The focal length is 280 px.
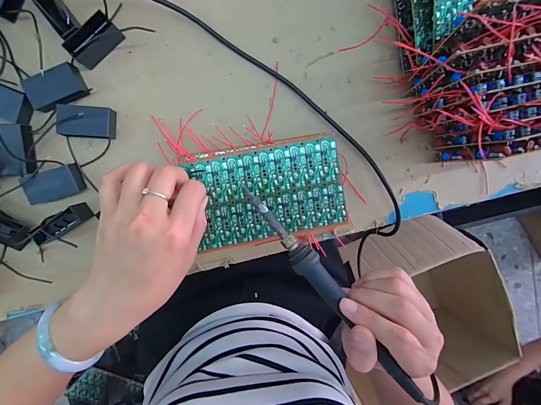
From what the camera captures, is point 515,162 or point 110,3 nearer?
point 110,3

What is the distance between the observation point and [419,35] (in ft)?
0.893

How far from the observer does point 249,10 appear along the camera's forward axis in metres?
0.287

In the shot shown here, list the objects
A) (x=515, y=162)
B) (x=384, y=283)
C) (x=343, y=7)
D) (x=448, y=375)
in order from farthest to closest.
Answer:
1. (x=448, y=375)
2. (x=515, y=162)
3. (x=343, y=7)
4. (x=384, y=283)

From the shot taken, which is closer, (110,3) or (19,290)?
(110,3)

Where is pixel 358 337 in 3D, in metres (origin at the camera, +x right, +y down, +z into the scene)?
(0.063, 0.097, 0.208)

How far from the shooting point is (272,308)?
1.362 feet

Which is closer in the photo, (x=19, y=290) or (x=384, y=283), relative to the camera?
(x=384, y=283)

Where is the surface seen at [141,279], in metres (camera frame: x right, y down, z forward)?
(-0.096, 0.057, 0.210)

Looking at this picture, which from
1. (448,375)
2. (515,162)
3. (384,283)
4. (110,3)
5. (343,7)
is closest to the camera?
(384,283)

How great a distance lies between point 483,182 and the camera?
339 mm

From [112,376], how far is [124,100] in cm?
72.3

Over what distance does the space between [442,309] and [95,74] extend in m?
1.310

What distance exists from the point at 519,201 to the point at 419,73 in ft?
3.016

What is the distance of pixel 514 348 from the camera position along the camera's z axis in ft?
2.810

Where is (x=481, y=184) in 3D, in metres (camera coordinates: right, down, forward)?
(0.248, -0.022, 0.340)

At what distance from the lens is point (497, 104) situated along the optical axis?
0.241 meters

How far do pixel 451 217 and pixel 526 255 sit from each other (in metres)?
0.570

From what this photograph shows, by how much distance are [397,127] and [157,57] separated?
26.7 centimetres

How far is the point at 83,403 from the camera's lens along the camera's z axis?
679 mm

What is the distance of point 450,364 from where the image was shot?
3.733ft

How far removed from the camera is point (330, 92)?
308 mm

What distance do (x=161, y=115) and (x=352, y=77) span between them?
0.208m
